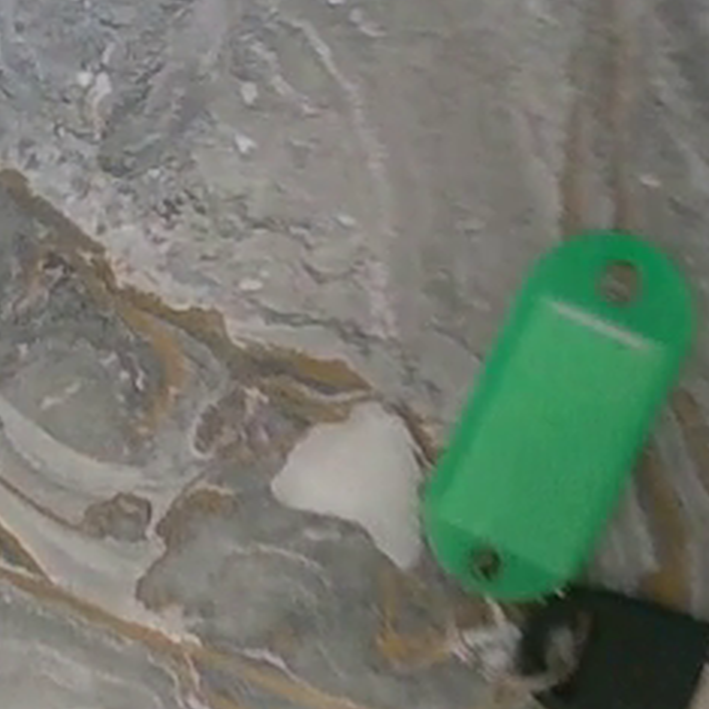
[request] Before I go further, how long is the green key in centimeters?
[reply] 4.8 cm
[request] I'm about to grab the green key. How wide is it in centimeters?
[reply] 2.2 cm
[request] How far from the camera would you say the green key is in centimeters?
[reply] 14.7 cm
